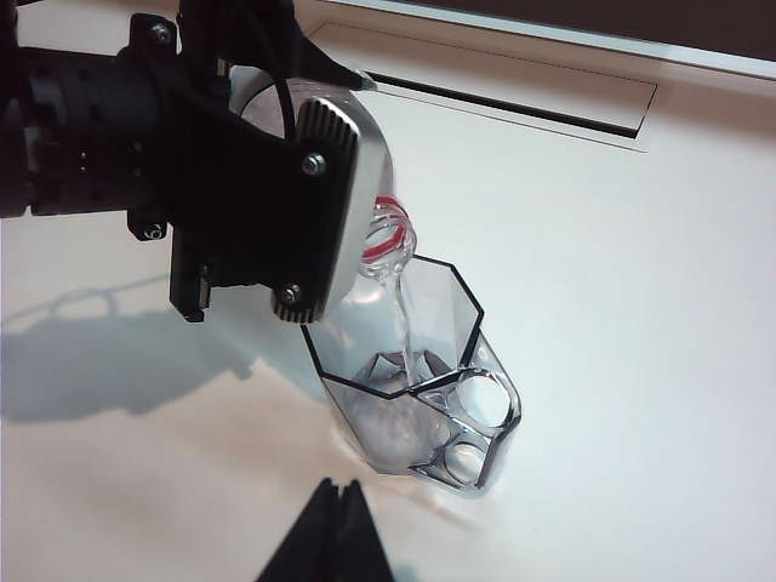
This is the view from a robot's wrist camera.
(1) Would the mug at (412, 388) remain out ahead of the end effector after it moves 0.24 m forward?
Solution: Nope
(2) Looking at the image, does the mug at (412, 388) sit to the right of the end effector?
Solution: Yep
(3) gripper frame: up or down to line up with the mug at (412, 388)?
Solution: Down
